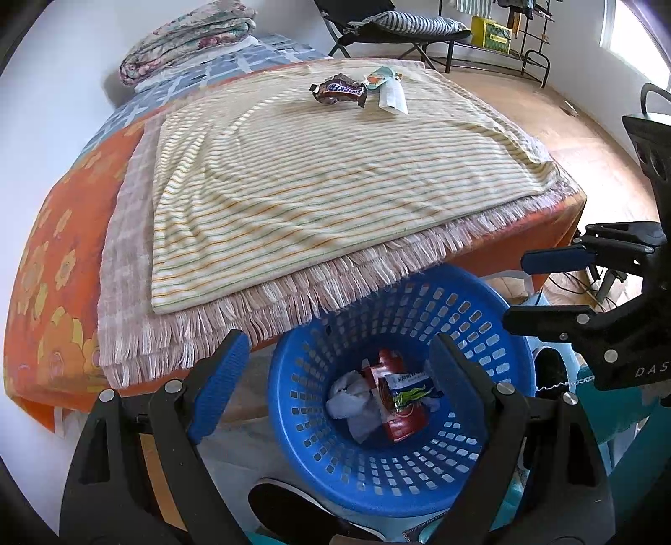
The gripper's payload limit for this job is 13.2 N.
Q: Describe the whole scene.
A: A bed with an orange floral sheet has a fringed cover and a striped cloth spread over it, with a couple of wrappers on top. In front of it is a blue plastic basket holding wrappers and crumpled white material, with black and blue gripper arms on either side. A dark folding chair and a rack stand in the background.
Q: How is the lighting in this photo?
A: The scene is brightly lit, with strong light from a window at the upper right.
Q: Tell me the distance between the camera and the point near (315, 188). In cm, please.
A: approx. 23.1 centimeters
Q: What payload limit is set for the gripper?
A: 13.2 N
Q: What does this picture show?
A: Gripper arms are positioned around a blue basket of wrappers beside a bed covered with patterned cloths.
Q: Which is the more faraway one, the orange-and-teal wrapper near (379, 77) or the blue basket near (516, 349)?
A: the orange-and-teal wrapper
